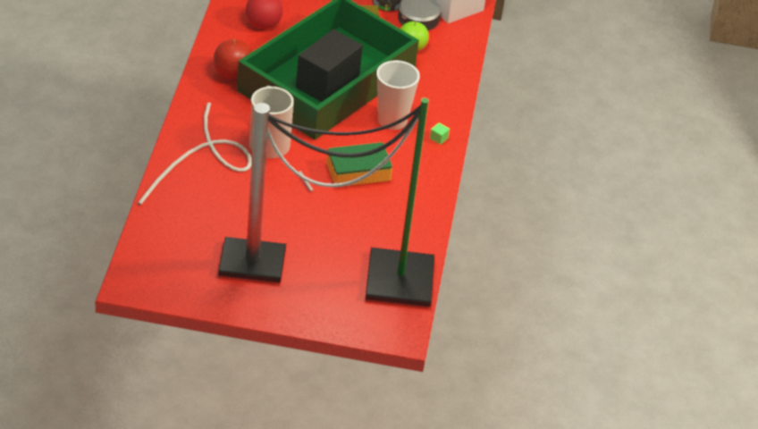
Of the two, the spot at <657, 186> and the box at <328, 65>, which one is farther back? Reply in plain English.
My answer is the spot at <657, 186>.

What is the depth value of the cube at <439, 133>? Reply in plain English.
Maybe 3.54 metres.

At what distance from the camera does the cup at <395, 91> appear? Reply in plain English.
3.50 metres.

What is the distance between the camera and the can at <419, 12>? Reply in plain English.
Roughly 3.79 metres from the viewpoint.

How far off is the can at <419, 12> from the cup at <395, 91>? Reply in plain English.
Around 0.34 metres.

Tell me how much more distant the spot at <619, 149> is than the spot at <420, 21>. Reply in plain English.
The spot at <619, 149> sits 1.06 metres further back.

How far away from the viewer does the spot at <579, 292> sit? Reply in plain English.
About 4.45 metres.

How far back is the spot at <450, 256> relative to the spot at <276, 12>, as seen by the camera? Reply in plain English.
That's about 0.78 metres.

